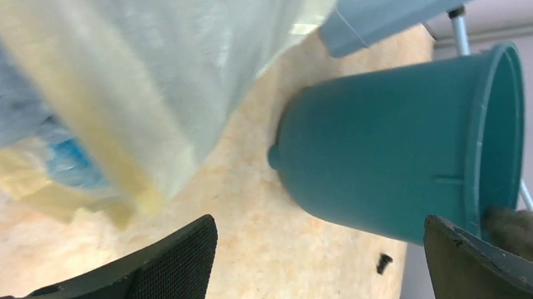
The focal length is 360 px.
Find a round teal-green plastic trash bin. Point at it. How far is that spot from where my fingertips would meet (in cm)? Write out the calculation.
Where the fingertips would meet: pixel (320, 224), depth ~ 14.9 cm
Round teal-green plastic trash bin: pixel (395, 151), depth ~ 35.3 cm
Forward = object depth - fingertip depth = 35.3 - 14.9 = 20.4 cm
Right of the fingertips ~ 7.4 cm
Down from the fingertips ~ -4.6 cm
Straight-line distance = sqrt(forward**2 + right**2 + down**2) = sqrt(20.4**2 + 7.4**2 + (-4.6)**2) = 22.2 cm
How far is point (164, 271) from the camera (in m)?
0.099
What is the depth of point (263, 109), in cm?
47.1
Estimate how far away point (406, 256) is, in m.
0.915
